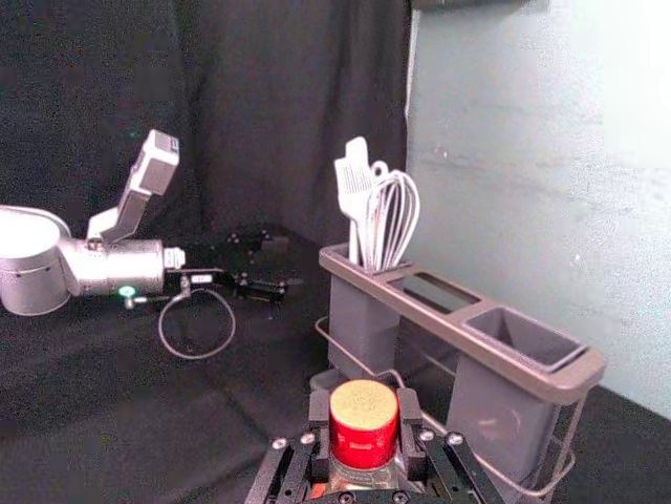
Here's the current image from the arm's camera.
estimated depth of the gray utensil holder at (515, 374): 23.7 cm
